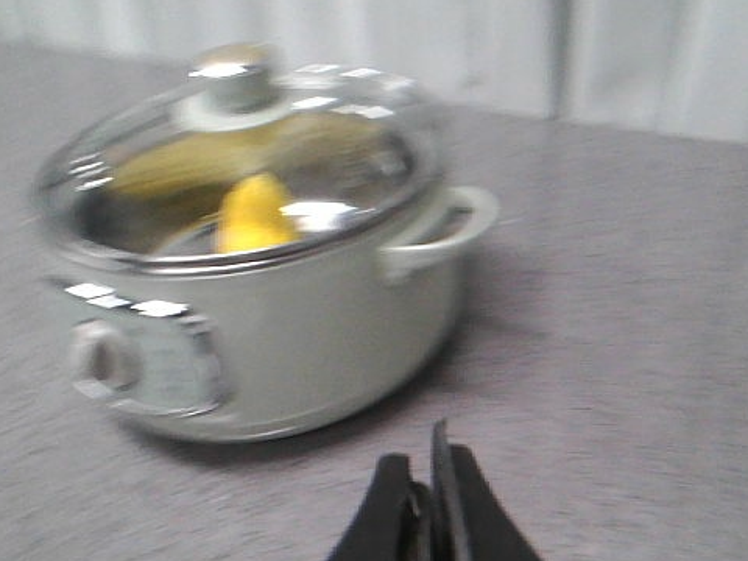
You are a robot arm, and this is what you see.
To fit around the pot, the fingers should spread 25.2 cm.
